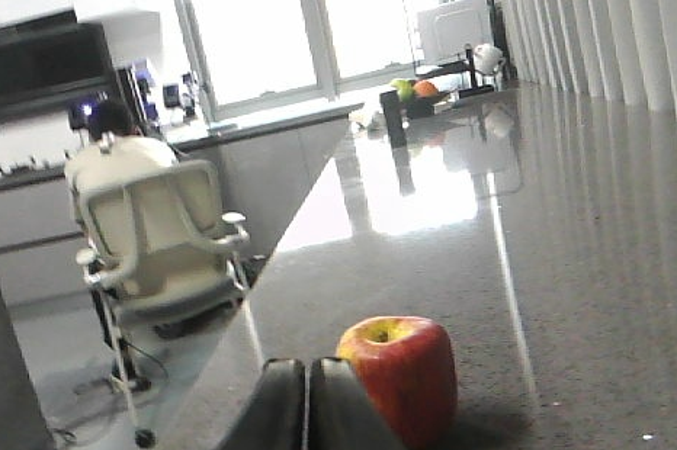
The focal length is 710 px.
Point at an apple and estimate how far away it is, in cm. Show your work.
Position in the image: (401, 359)
Edge pixels: (373, 317), (451, 424)
Size in the image = sqrt((451 - 373)^2 + (424 - 317)^2) = 132 px
Real size ≈ 7.3 cm
Distance = focal length * real size / size in the image = 710 * 7.3 / 132 = 39.3 cm
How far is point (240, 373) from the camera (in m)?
0.565
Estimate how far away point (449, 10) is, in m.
3.009
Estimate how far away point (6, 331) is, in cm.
233.1
